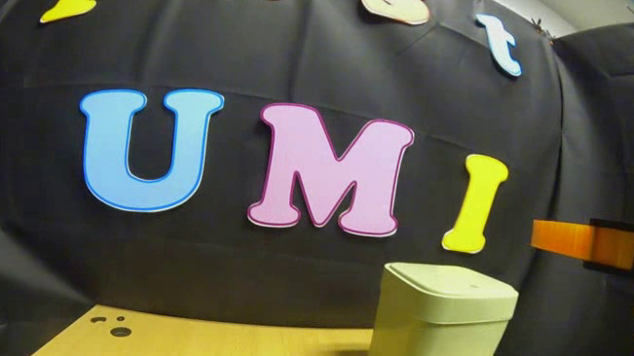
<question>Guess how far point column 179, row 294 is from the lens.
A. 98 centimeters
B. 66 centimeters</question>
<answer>B</answer>
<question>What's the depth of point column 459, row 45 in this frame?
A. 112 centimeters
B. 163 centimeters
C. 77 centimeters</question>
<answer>C</answer>
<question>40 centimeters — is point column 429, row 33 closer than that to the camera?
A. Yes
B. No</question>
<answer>B</answer>
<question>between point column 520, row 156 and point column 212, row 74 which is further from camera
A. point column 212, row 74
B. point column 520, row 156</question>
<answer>B</answer>
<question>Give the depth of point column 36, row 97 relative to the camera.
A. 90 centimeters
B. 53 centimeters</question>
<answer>B</answer>
